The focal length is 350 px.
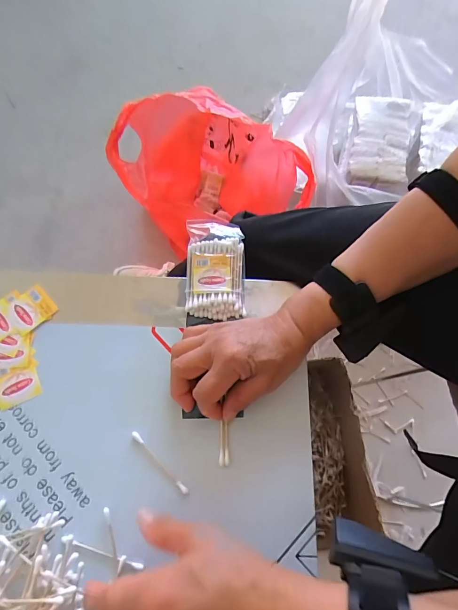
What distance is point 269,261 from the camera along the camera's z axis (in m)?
0.390

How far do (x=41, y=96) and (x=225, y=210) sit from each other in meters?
0.664

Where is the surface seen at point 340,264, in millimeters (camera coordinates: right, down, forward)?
(102, -37, 325)

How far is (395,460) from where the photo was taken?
0.752 meters

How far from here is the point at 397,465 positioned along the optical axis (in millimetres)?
748

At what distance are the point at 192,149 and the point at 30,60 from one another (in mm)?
666

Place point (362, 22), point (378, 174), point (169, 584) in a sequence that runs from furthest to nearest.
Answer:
1. point (378, 174)
2. point (362, 22)
3. point (169, 584)

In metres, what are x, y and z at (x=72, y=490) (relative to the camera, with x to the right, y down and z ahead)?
(-0.140, 0.167, 0.318)

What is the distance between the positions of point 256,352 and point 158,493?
0.154 meters

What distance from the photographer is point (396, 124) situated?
0.749 meters

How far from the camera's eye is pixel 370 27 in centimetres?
45.1

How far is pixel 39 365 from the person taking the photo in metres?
0.351

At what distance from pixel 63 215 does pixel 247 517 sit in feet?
2.964

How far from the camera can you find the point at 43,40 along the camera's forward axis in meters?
1.281

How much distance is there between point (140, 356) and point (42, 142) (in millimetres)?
963

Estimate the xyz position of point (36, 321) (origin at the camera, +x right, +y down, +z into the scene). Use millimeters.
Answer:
(-199, 17, 366)

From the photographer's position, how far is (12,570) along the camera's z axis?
0.287 m

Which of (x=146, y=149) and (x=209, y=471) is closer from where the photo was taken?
(x=209, y=471)

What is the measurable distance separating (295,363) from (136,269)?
1.959 feet

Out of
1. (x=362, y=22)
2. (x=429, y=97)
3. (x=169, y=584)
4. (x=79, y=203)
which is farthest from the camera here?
(x=79, y=203)

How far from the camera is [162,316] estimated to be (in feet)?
1.235

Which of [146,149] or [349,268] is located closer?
[349,268]

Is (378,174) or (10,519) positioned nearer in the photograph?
(10,519)
